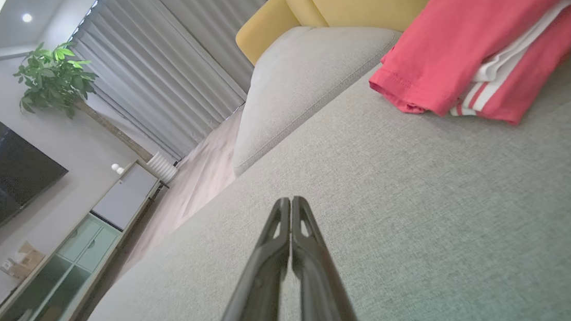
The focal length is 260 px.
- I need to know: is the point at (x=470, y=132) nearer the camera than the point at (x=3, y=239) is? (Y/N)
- Y.
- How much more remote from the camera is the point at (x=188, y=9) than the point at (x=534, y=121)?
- 314 cm.
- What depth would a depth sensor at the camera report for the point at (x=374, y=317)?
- 14 cm.
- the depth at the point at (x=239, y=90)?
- 368 cm.
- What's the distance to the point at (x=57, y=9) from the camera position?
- 319 cm.
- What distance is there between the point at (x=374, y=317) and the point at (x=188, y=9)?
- 392 cm.
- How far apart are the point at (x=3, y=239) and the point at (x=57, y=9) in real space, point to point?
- 291 cm.
